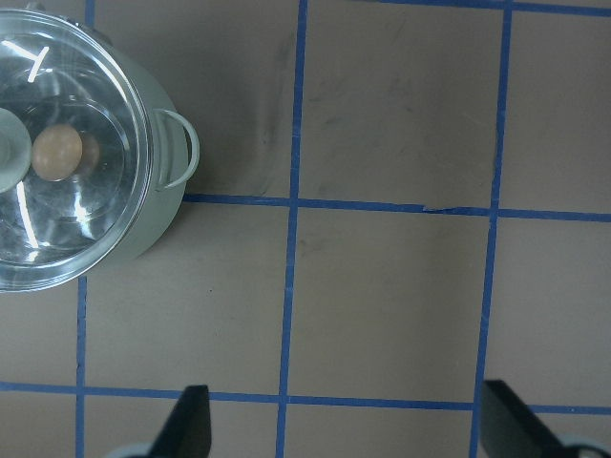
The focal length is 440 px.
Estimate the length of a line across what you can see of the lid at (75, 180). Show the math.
Actual size ≈ 21.7 cm
Edges: (75, 24), (75, 276)
Size in the image = 276 - 24 = 252 px
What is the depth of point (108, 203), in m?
0.463
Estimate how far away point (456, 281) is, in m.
0.529
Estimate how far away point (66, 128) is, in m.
0.447
